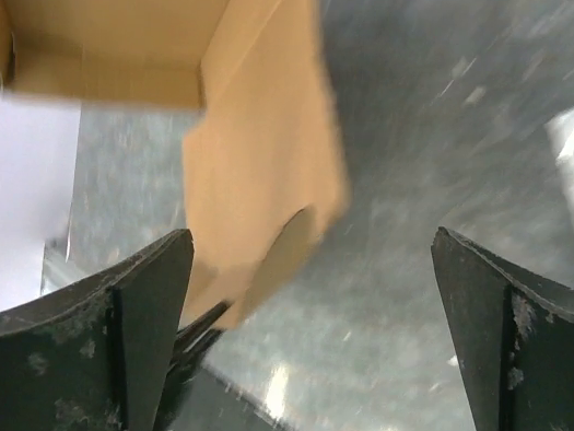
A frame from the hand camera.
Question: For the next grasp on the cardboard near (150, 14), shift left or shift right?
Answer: Left, I think.

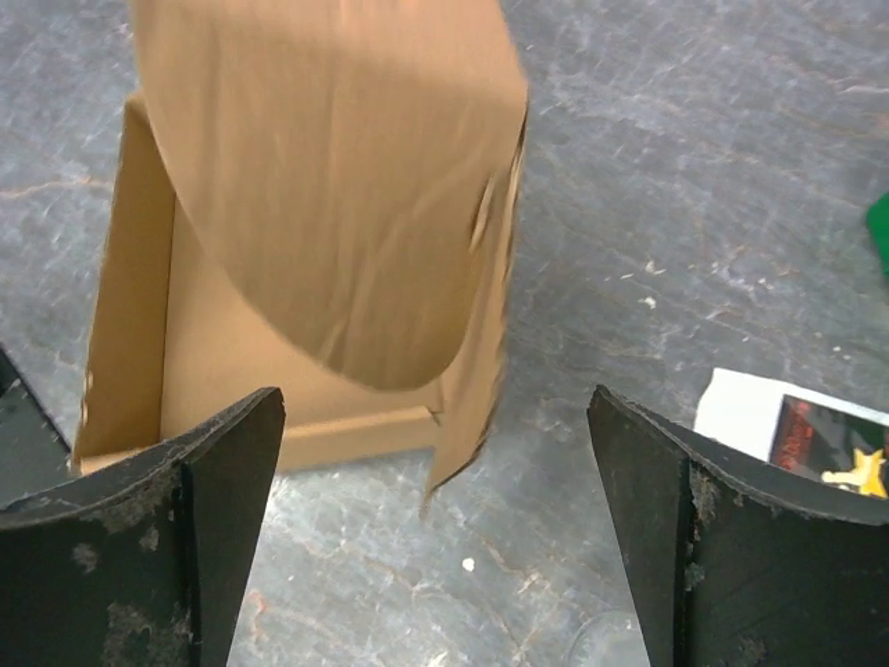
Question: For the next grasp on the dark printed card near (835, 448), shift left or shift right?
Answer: Right, I think.

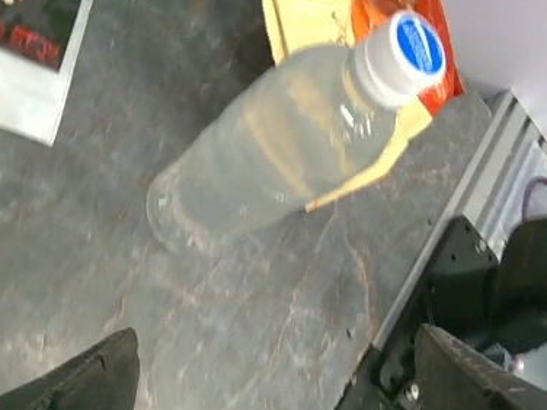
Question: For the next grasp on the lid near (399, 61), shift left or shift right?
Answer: Right, I think.

